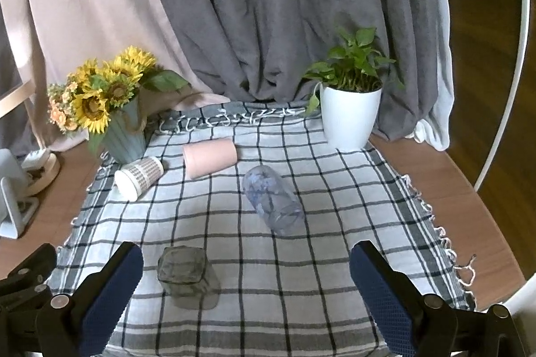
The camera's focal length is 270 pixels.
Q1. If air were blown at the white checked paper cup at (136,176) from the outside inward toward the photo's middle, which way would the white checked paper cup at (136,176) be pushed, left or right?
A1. right

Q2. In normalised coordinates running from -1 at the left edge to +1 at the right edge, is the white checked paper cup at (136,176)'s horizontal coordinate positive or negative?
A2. negative

